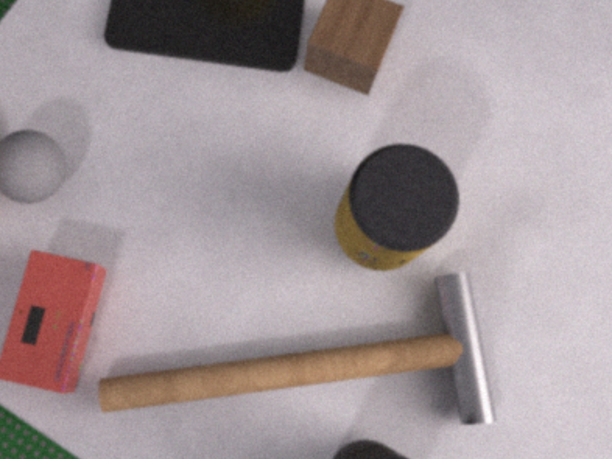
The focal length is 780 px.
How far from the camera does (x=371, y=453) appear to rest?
19.94 inches

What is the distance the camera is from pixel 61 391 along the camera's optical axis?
0.55 meters

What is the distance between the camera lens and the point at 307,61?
62.3cm

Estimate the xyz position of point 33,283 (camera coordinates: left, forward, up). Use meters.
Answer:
(0.200, 0.566, -0.040)

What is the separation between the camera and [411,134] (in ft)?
2.10

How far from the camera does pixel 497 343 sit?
2.014ft

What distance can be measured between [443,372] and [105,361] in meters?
0.26

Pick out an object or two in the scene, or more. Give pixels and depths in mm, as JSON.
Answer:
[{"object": "hammer", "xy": [332, 364], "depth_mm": 578}, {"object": "cube", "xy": [351, 36], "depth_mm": 591}]

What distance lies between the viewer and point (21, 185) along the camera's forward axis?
56.5 centimetres

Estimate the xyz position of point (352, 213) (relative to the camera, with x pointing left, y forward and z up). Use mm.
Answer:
(-31, 516, 11)

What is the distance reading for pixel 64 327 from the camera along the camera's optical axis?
0.56 meters

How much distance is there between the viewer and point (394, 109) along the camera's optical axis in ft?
2.11
